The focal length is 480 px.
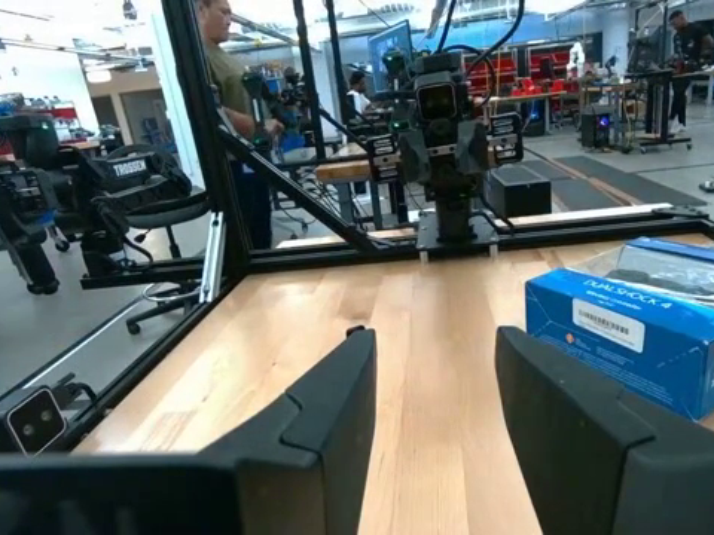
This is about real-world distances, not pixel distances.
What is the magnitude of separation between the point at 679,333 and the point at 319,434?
0.354m

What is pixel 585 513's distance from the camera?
2.55 inches

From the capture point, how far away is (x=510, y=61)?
213.95 inches

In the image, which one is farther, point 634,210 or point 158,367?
point 634,210

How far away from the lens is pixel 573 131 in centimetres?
569.0

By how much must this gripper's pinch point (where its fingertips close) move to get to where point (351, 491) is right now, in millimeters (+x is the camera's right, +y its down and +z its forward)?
(-21, 17, -30)

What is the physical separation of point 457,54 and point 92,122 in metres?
5.606

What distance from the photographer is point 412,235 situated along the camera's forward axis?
2.740 feet

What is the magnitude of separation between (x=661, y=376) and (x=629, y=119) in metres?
6.106

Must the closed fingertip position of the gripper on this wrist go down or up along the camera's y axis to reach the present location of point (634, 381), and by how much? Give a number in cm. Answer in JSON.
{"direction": "down", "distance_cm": 7.4}

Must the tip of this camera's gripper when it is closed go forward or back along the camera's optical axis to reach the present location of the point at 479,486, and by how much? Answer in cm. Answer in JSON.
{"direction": "forward", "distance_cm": 18.8}

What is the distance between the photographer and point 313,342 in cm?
54.9

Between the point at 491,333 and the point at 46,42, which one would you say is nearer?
the point at 491,333

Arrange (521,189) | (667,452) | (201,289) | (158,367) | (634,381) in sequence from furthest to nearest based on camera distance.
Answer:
(521,189) > (201,289) > (158,367) > (634,381) > (667,452)

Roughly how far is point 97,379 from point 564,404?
1.815ft

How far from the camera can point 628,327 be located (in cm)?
36.2

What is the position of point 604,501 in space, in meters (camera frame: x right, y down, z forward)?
(0.032, 0.031, 0.060)

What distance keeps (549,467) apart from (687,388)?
33.0cm

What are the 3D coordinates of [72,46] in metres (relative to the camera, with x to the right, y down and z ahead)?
(-2.788, -2.179, 4.963)

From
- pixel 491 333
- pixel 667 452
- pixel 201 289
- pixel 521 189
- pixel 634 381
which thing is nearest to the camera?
pixel 667 452

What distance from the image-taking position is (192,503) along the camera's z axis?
0.036 m

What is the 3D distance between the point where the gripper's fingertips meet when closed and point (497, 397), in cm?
30.0

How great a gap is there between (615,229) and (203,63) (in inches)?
27.07

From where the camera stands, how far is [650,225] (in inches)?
28.18

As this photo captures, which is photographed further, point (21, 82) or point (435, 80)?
point (21, 82)

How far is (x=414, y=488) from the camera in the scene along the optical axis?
30.3cm

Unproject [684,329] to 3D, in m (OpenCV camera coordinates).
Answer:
(0.237, 0.045, 0.324)
